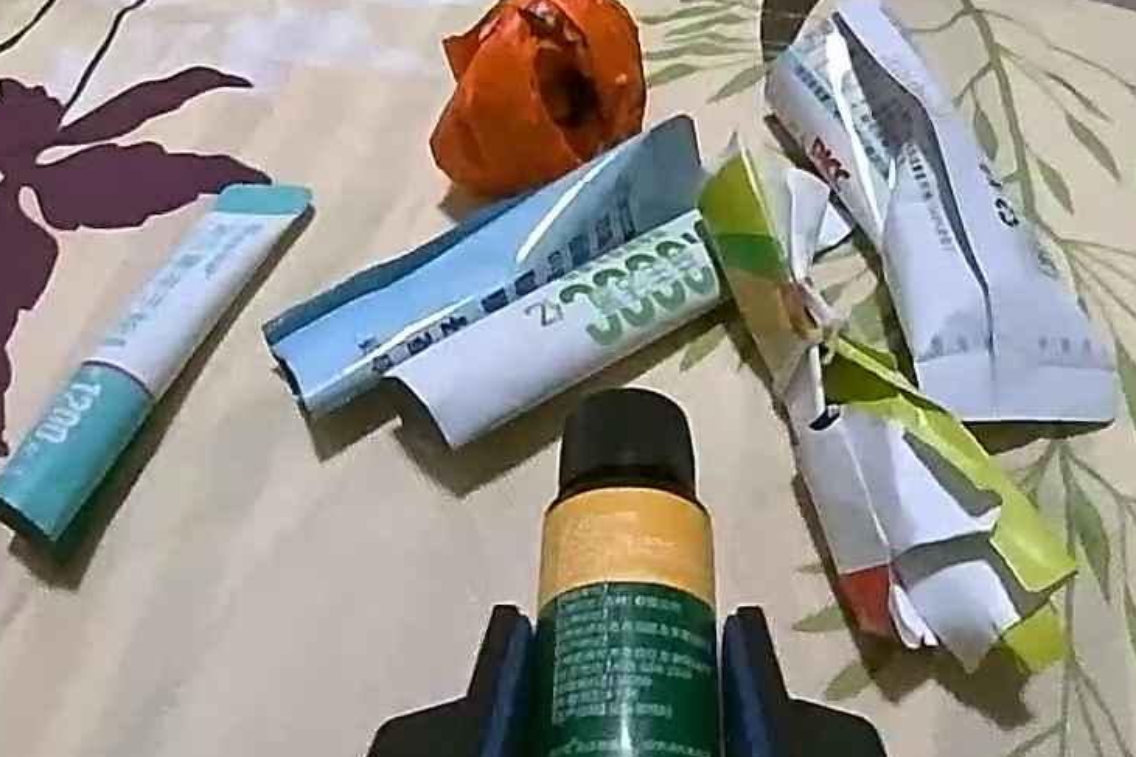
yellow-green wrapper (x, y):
(878, 423)
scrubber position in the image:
scrubber not found
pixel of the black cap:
(628, 443)
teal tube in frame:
yes
